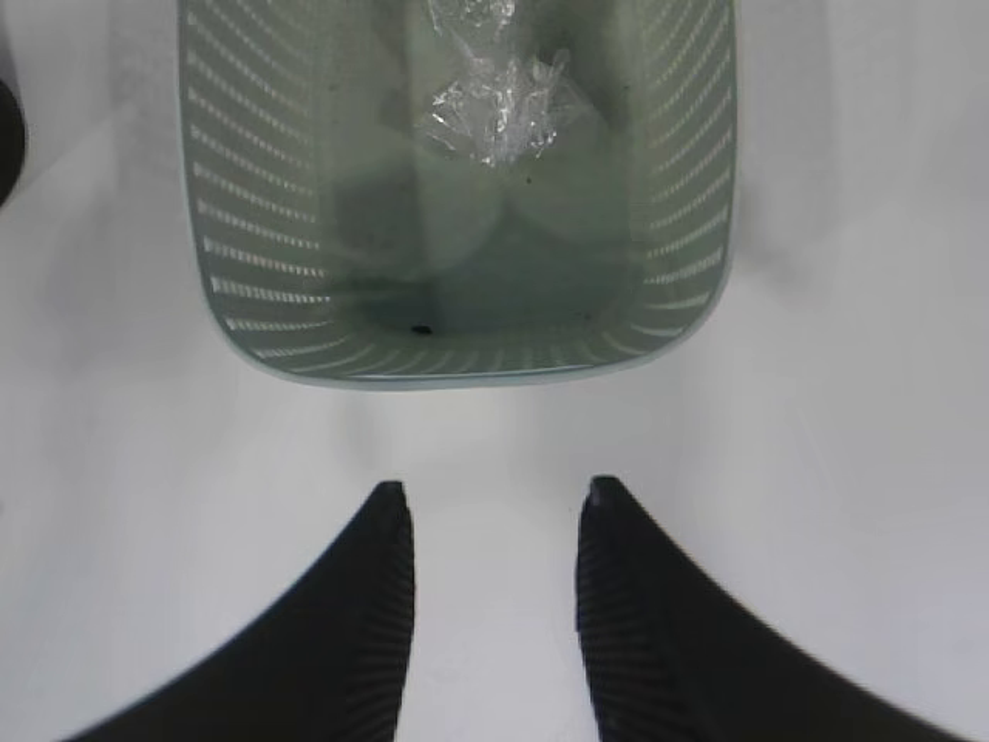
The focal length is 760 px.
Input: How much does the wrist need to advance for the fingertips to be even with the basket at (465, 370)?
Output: 9.4 centimetres
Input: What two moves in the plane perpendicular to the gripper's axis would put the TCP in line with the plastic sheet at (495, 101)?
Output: right by 0.5 centimetres / up by 4.0 centimetres
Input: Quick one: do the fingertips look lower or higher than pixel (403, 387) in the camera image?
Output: lower
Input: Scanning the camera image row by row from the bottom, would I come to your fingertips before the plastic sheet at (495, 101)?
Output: yes
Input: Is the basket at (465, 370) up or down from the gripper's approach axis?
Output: down
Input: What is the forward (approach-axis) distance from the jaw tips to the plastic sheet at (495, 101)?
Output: 17.5 centimetres
